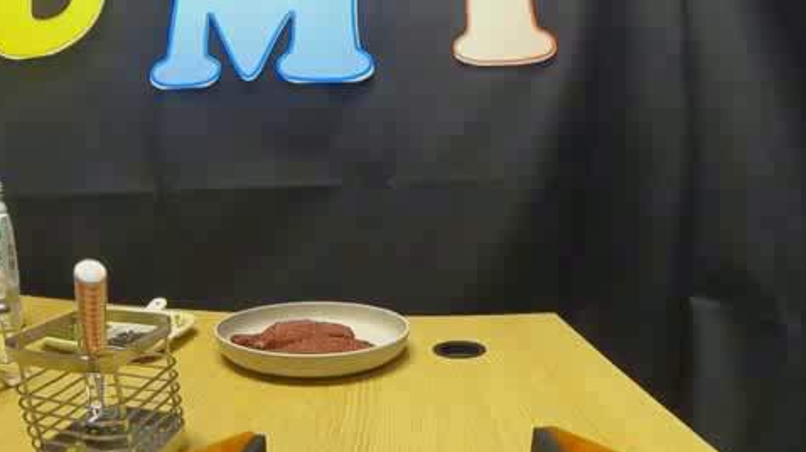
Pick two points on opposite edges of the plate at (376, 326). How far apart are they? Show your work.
Actual size ≈ 19.5 cm
Edge pixels: (218, 339), (407, 339)
Apparent size = 407 − 218 = 189 px
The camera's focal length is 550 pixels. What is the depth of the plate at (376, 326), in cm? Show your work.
Depth = focal length × actual size ÷ apparent size = 550 × 19.5 ÷ 189 = 56.7 cm
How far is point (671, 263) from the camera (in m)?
0.794
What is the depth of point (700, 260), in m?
0.766
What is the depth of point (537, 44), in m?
0.821
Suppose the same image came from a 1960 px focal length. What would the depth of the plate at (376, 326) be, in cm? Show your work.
Depth = focal length × actual size ÷ apparent size = 1960 × 19.5 ÷ 189 = 202.2 cm
